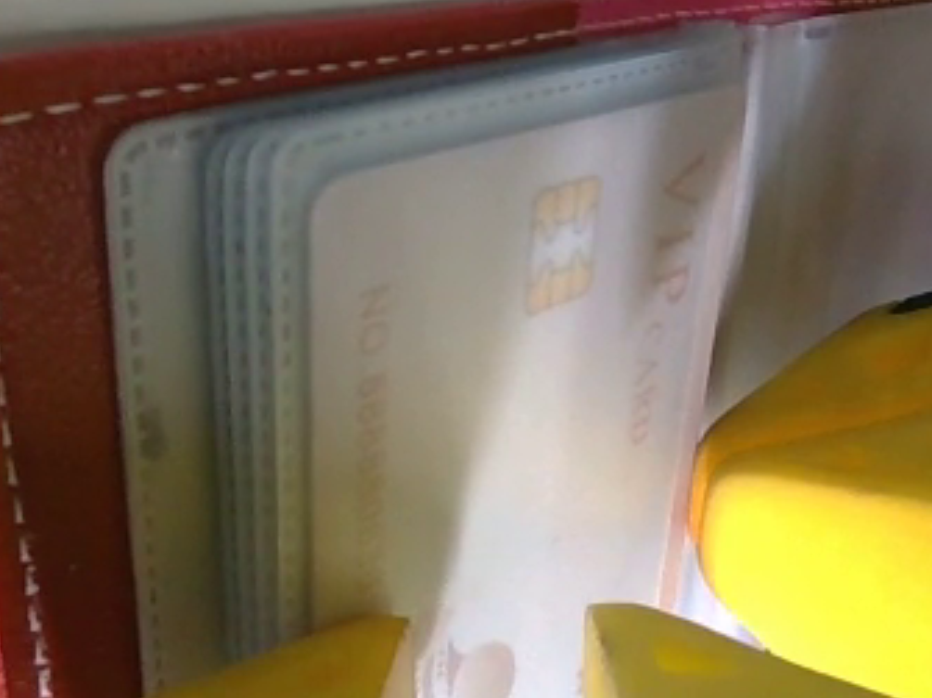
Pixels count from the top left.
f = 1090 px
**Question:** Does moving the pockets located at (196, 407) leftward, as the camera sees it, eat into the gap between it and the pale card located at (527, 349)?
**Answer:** no

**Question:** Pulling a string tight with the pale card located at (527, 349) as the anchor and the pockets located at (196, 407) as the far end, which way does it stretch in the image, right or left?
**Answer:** left

